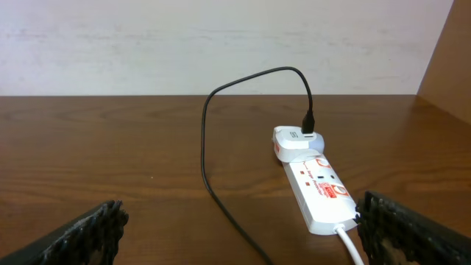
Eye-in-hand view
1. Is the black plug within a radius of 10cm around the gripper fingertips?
no
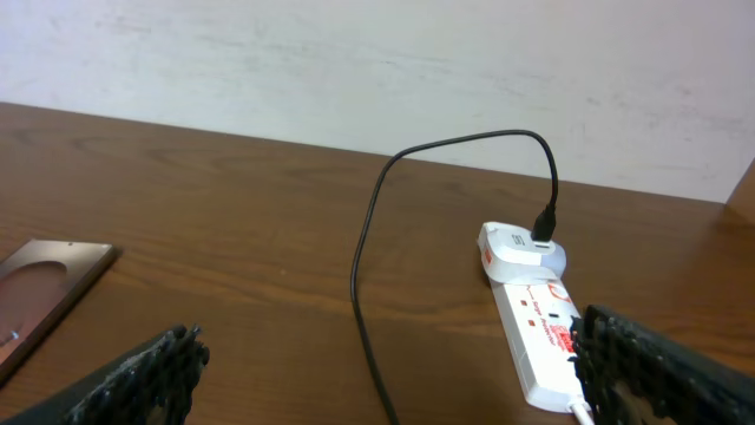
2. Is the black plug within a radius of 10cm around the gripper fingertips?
no
